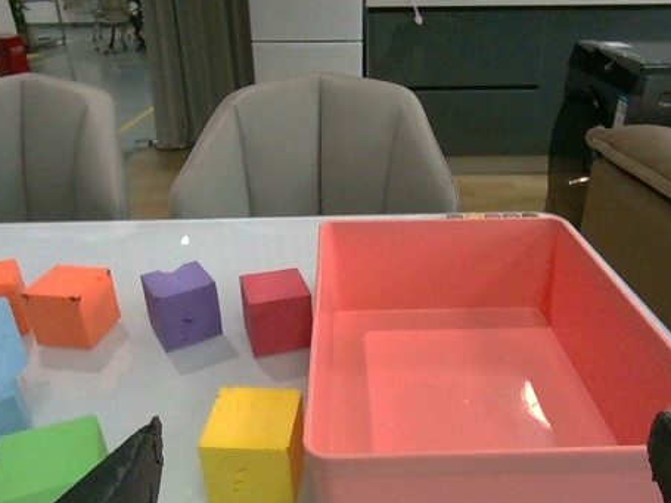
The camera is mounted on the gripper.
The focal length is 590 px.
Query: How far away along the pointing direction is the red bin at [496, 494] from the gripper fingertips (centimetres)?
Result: 15.7
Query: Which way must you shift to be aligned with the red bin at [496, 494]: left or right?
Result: right
